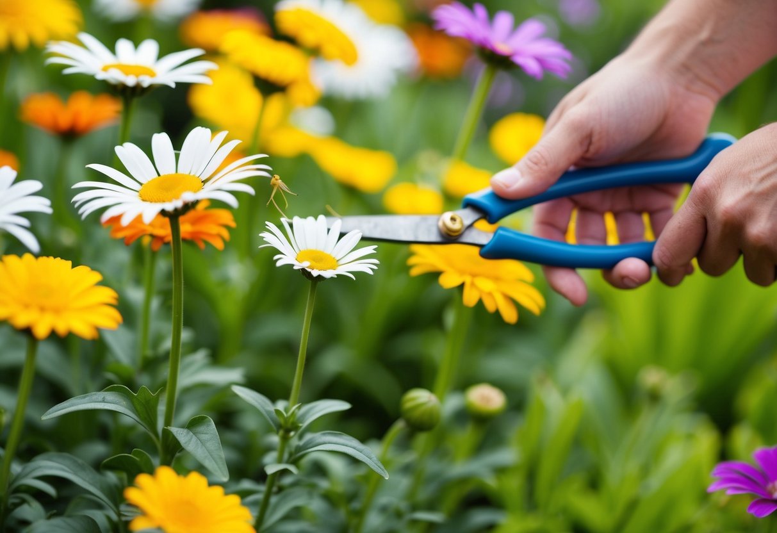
(1) Length of the straight line joining the pruning shears at (526, 243) and the orange flower at (189, 221)? (in inches) A rough figure will do. Digits only.
Solution: 6
(2) What's the z-distance of the orange flower at (189, 221) from the camera? (in inches) A rough figure will do. Digits only.
Solution: 20
(3) Say the depth of the pruning shears. (in inches) A rough figure will do. Digits only.
Solution: 21
(4) Calculate the distance from the white daisy at (168, 177) to the yellow daisy at (480, 278). (in inches) A rough figure will do. Digits only.
Solution: 6
(5) Which is the far one, the yellow daisy at (480, 278) or the spot at pixel (351, 321)?
Solution: spot at pixel (351, 321)
